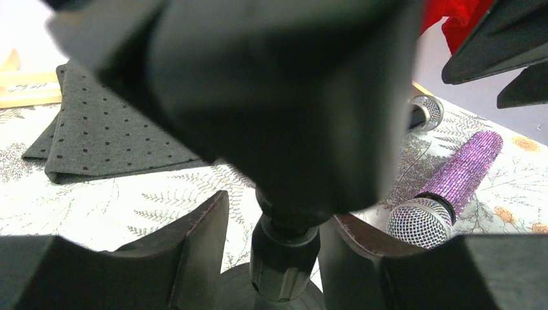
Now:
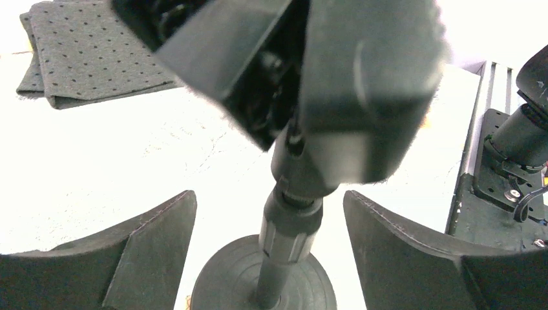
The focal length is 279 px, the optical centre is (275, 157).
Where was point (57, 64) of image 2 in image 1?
[71, 130]
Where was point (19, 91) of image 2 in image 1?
[24, 157]
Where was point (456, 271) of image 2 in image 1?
on the gripper
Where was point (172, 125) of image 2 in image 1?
hidden
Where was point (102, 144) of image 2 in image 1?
[89, 247]
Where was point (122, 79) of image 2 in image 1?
[142, 151]
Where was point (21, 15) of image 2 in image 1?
[59, 67]
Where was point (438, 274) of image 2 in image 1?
on the gripper
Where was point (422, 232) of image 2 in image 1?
on the gripper
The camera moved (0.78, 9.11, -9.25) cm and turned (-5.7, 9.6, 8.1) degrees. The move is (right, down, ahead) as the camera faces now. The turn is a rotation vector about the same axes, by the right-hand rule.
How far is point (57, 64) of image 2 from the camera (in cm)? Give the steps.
Match in image 1: (71, 130)
Lens distortion: small
With the camera's turn undone = (71, 130) rotated by (5.7, -9.6, -8.1) degrees = (-19, 133)
Shift in x = -19 - 57 = -76 px
Pixels from centre = -19 - 275 = -294 px
Depth = (focal length * move right - pixels from centre * move ahead) / shift = (279 * 0.78 - (-294) * (-9.25)) / (-76) = (217.62 - 2719.5) / (-76) = -2501.88 / (-76) = 32.9 cm
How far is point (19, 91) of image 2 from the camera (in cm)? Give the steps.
Match in image 1: (24, 157)
Lens distortion: small
With the camera's turn undone = (24, 157) rotated by (5.7, -9.6, -8.1) degrees = (-75, 173)
Shift in x = -75 - 19 = -94 px
Pixels from centre = -75 - 275 = -350 px
Depth = (focal length * move right - pixels from centre * move ahead) / shift = (279 * 0.78 - (-350) * (-9.25)) / (-94) = (217.62 - 3237.5) / (-94) = -3019.88 / (-94) = 32.1 cm
